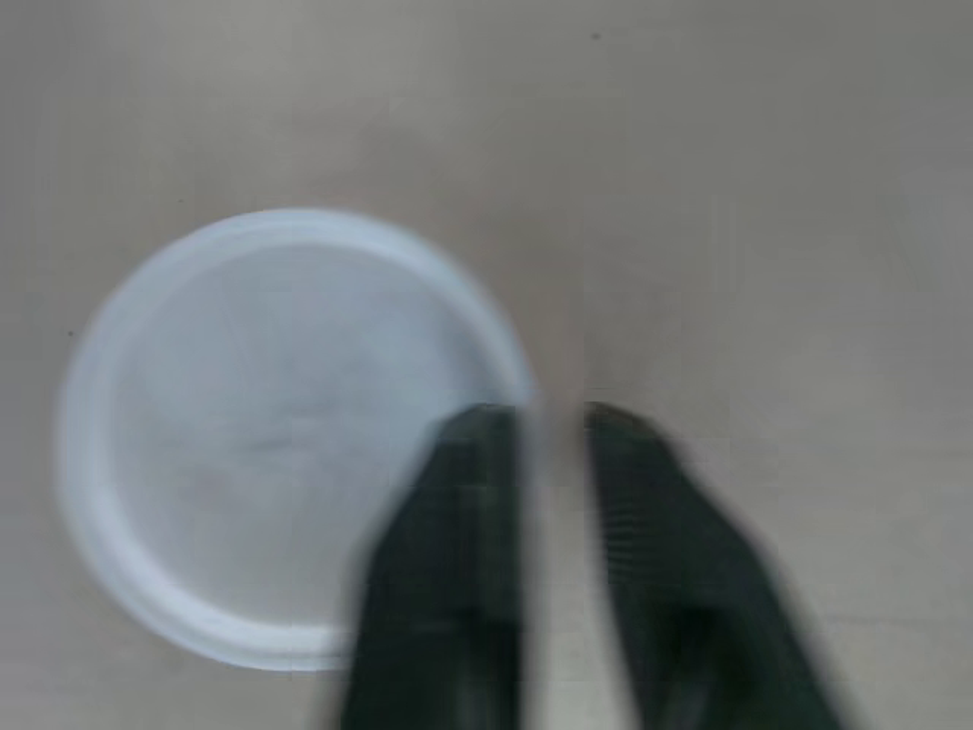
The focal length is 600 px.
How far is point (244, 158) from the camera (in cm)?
9.8
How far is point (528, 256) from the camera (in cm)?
9.5
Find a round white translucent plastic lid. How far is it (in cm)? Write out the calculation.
Position in the image: (262, 384)
Edges: (129, 612), (408, 234)
Apparent span = sqrt((408 - 129)^2 + (612 - 234)^2) = 470 px
Real span: about 8.0 cm
Depth = focal length * real span / apparent span = 600 * 8.0 / 470 = 10.2 cm
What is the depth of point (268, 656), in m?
0.098
